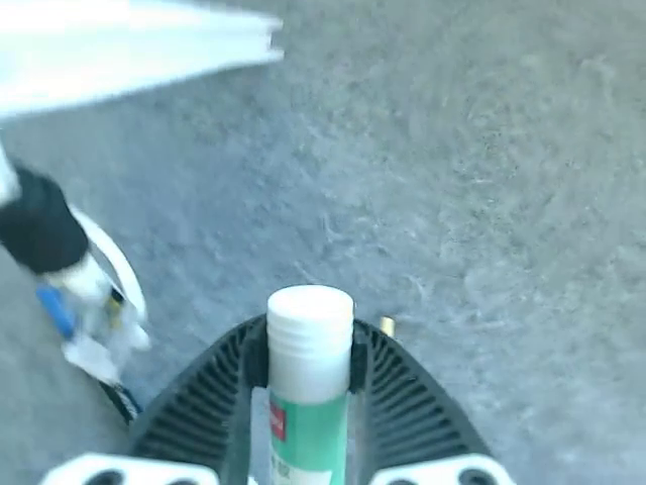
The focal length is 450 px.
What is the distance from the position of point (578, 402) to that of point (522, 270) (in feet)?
0.224

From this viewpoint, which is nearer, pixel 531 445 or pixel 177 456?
pixel 177 456

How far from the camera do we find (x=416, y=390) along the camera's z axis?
0.098m

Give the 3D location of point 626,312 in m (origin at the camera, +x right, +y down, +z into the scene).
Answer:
(0.151, 0.036, 0.237)

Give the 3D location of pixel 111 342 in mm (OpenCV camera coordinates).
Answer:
(-102, 45, 208)

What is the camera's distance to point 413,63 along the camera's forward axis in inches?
11.72

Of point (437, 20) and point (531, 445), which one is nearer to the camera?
point (531, 445)

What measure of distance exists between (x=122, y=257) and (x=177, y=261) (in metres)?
0.025

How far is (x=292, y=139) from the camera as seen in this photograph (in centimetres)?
26.8

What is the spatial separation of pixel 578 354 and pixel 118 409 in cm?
21.9

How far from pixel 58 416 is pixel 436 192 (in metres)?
0.218

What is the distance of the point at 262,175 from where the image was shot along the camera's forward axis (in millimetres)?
257

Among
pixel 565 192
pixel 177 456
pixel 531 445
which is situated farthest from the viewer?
pixel 565 192

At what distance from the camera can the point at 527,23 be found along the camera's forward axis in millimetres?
319

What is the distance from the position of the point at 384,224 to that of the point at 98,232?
148mm

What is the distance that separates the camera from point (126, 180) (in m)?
0.252

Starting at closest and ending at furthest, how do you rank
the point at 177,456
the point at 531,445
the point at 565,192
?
the point at 177,456 → the point at 531,445 → the point at 565,192

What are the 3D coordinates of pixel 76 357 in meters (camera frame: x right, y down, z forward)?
(-0.116, 0.051, 0.204)

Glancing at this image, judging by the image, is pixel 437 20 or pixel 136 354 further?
pixel 437 20

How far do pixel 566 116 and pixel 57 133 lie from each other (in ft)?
1.005

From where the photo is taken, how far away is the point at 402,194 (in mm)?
256

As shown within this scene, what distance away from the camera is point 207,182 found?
0.831 ft

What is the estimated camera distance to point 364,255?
0.241 m
